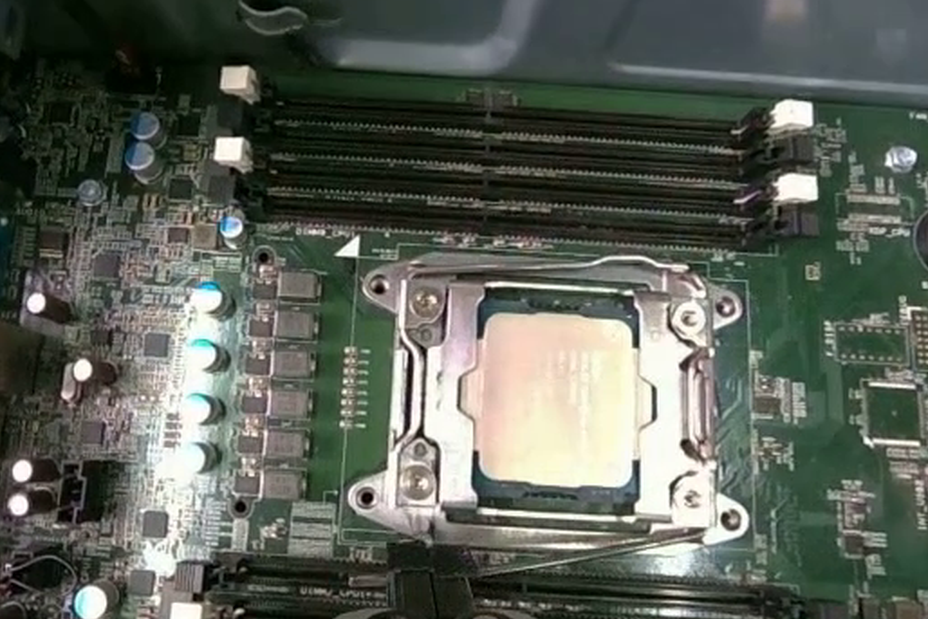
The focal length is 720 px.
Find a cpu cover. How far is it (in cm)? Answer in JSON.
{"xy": [432, 387], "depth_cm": 18.4}
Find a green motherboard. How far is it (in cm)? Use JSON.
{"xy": [136, 181], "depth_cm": 20.0}
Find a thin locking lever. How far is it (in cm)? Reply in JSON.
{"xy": [553, 266], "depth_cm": 19.0}
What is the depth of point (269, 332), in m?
0.19
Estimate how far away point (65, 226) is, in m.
0.20
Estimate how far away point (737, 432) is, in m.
0.19
